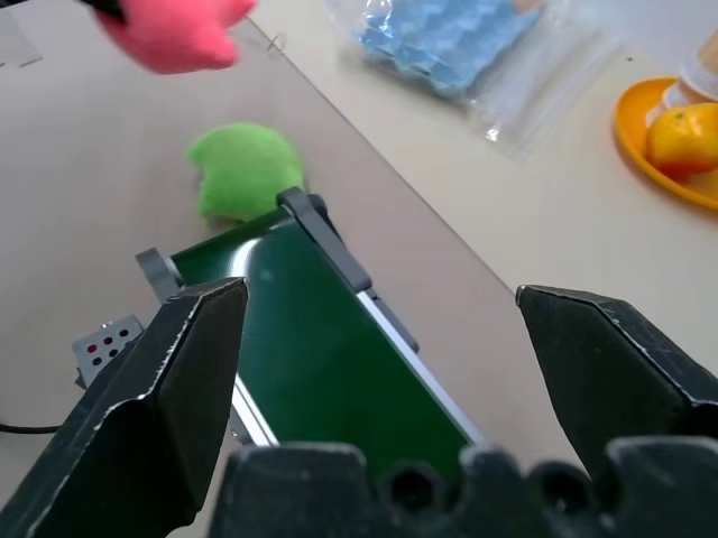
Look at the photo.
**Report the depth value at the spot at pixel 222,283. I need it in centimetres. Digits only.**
9.5

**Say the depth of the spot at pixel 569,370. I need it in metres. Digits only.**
0.083

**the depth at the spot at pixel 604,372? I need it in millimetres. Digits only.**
72

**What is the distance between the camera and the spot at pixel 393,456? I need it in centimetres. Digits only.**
20.7

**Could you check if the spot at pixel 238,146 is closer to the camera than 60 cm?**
Yes.

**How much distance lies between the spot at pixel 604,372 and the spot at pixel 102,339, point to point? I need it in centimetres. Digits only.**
27.4

